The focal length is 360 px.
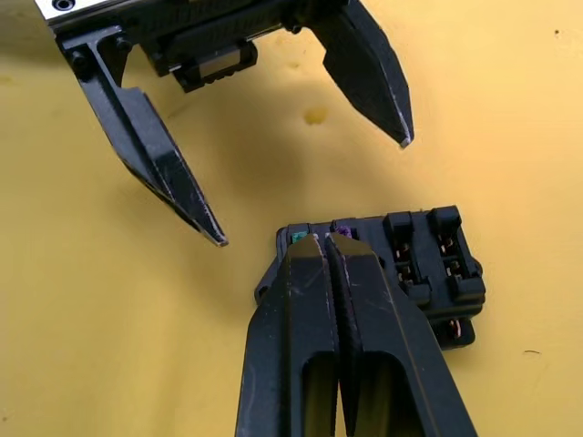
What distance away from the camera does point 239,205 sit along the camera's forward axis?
0.468 feet

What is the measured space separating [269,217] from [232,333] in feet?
0.151

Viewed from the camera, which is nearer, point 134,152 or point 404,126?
point 134,152

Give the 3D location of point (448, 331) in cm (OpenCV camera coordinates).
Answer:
(5.2, 3.9, 11.9)

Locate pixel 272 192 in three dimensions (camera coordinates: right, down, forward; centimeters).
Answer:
(-0.8, -0.9, 14.7)

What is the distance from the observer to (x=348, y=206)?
145 millimetres

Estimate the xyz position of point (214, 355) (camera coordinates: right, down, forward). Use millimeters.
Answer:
(-26, 47, 118)

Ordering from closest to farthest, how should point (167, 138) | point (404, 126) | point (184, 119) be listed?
point (167, 138)
point (404, 126)
point (184, 119)

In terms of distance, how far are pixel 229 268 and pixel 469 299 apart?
0.267ft

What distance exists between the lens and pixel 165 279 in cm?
12.8

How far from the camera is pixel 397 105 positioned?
126mm

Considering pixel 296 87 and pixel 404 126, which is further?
pixel 296 87

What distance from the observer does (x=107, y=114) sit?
0.107 meters

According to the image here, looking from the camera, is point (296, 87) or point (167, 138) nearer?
point (167, 138)

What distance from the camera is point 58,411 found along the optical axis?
0.108m

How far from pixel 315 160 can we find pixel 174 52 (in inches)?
2.71

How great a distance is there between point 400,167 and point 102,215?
12.2 cm

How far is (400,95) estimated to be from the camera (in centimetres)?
12.7

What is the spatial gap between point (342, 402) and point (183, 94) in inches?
5.79

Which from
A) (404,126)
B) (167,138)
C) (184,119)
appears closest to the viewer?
(167,138)

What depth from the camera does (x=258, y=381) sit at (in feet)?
0.185

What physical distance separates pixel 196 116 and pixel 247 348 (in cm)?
12.5

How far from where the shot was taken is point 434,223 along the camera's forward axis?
122mm
